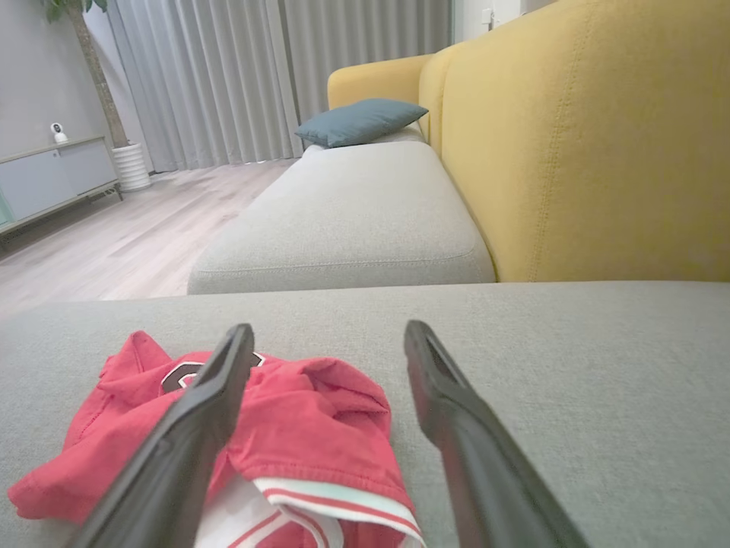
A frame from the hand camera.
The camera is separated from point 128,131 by 345.9 centimetres.
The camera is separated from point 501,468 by 6.7 centimetres.
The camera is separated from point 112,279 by 149.4 centimetres.
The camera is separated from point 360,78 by 270.5 centimetres.
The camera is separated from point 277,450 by 17.1 centimetres.
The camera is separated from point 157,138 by 378.2 centimetres.
